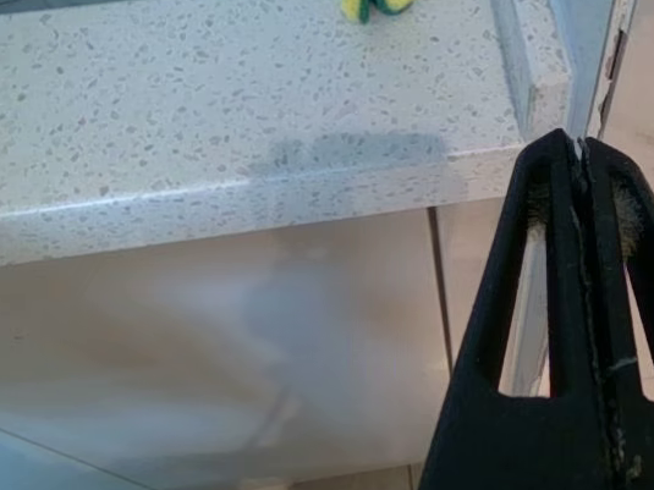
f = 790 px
Question: Figure out whether point (3, 416) or point (175, 7) is nearer the camera. Answer in a sentence.
Answer: Point (175, 7) sits closer.

Question: Estimate the depth separation of point (338, 48) relative to point (549, 62). Tell me briefly.
Answer: Approximately 66 mm.

Question: What's the length of the vector from point (338, 48) to point (410, 56)? Tell me briefly.
Answer: approx 31 mm

Question: the depth at point (410, 56)? Tell me briefly.
Answer: Around 332 mm.

Question: the depth at point (484, 55)? Tell me briefly.
Answer: Roughly 327 mm.

Question: camera to point (59, 130) distance pls
Tell me briefly.
Answer: Roughly 344 mm from the viewpoint.

